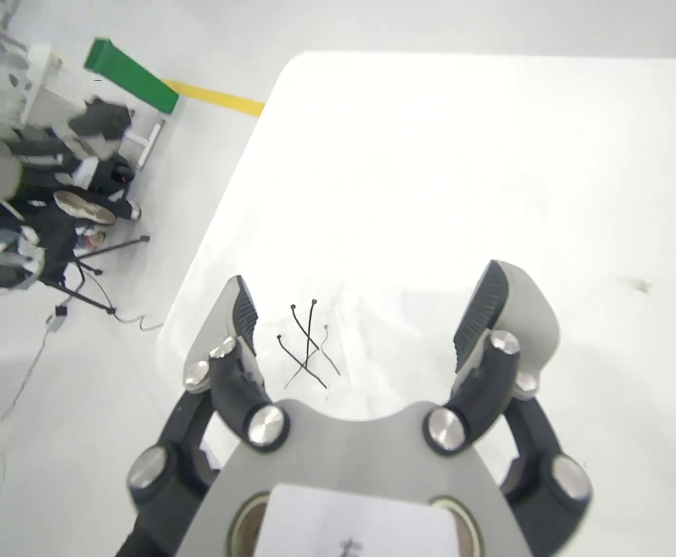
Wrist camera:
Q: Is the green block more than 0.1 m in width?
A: yes
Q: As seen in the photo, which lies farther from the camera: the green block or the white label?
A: green block
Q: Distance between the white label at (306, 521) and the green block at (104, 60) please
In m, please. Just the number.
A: 2.687
